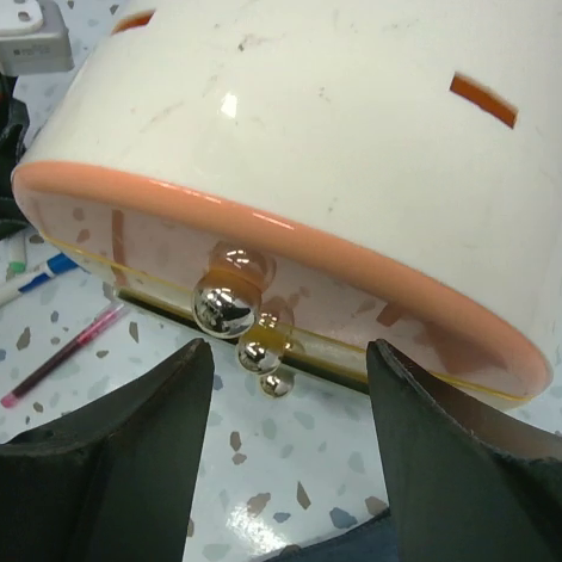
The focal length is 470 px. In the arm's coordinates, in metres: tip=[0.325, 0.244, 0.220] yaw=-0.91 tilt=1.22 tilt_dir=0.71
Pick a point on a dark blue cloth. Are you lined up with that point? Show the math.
Dark blue cloth: pixel (366, 549)
Where the gripper would land if lowered vertically: (325, 413)
Gap right in the picture: about 0.025 m
Gap up in the picture: about -0.087 m
Picture right, in the arm's axes = (cos(yaw), sin(yaw)) = (cos(-0.91), sin(-0.91)) = (0.614, -0.790)
Picture up, in the arm's axes = (-sin(yaw), cos(yaw)) = (0.790, 0.614)
Move = gap right * picture right + gap up * picture up = 0.025 * (0.614, -0.790) + (-0.087) * (0.790, 0.614) = (-0.053, -0.073) m
Target = tip + move = (0.325, 0.244) + (-0.053, -0.073) = (0.272, 0.171) m
Length of the move = sqrt((-0.053)^2 + (-0.073)^2) = 0.090 m
Lined up (within 0.02 m)? 0.090 >= 0.02, so no
